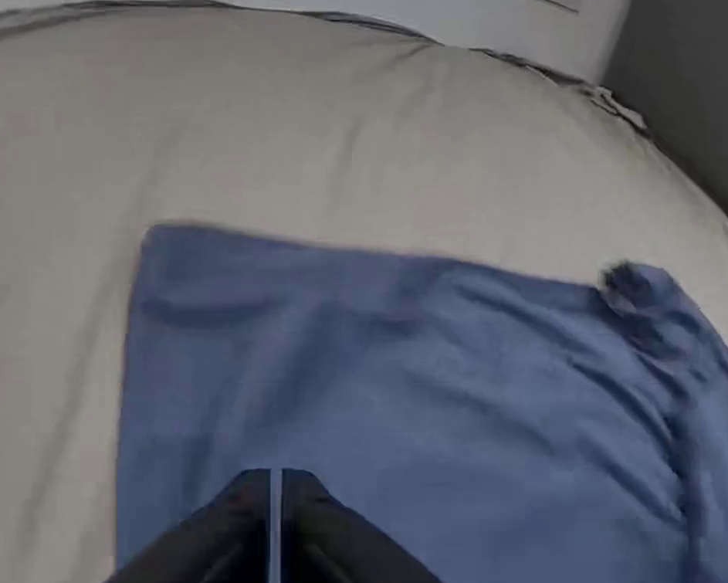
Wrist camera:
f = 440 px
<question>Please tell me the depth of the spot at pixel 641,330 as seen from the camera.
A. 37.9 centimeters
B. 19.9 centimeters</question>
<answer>A</answer>
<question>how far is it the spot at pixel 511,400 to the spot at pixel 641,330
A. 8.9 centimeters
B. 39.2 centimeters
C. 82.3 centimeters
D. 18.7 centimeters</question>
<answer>D</answer>
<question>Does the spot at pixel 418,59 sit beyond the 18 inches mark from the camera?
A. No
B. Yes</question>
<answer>B</answer>
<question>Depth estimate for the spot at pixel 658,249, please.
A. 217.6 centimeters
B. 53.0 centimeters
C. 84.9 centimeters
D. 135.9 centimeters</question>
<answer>B</answer>
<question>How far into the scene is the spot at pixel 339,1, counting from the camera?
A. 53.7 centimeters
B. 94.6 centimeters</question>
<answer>B</answer>
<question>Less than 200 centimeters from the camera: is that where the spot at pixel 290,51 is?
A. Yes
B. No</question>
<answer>A</answer>
